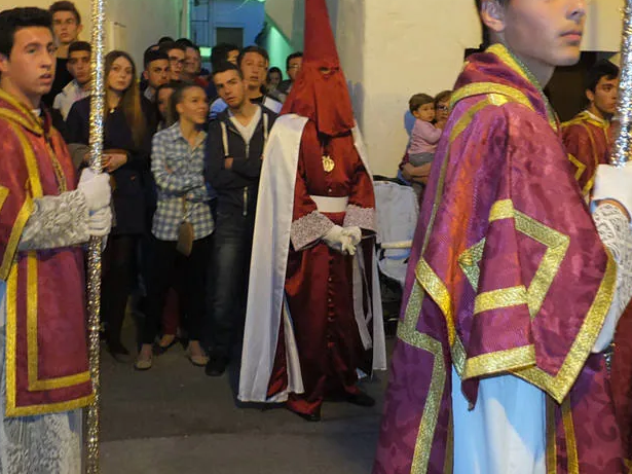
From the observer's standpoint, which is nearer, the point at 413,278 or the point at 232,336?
the point at 413,278

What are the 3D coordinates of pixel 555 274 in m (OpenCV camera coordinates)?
(0.52, 0.08, 1.99)

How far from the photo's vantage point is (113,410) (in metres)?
5.48

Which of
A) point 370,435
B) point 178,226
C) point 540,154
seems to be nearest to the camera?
point 540,154

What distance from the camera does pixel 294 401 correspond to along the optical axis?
553 centimetres

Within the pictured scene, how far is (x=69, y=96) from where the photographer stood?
6.58 meters

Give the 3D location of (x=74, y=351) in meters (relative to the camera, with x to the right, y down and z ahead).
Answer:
(-0.89, 0.42, 3.41)

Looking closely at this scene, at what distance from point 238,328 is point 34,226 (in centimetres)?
342

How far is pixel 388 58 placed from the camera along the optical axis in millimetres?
8556

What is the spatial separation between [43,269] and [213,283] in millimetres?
2890

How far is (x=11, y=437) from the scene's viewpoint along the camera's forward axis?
3.35m

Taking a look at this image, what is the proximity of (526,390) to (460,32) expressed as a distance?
697 centimetres

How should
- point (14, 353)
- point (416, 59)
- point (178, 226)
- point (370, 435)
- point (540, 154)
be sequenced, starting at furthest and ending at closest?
point (416, 59)
point (178, 226)
point (370, 435)
point (14, 353)
point (540, 154)

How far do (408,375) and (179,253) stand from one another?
14.3 ft

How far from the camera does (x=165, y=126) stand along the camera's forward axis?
6819 mm

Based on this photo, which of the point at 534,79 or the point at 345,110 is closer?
the point at 534,79

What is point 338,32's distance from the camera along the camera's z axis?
9553 mm

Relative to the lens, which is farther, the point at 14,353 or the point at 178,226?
the point at 178,226

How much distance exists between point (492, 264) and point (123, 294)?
15.8 feet

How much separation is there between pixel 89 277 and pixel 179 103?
2886 mm

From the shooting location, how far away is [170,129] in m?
6.30

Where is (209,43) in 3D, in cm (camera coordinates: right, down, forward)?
(-418, -757, 3530)

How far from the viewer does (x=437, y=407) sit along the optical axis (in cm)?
221
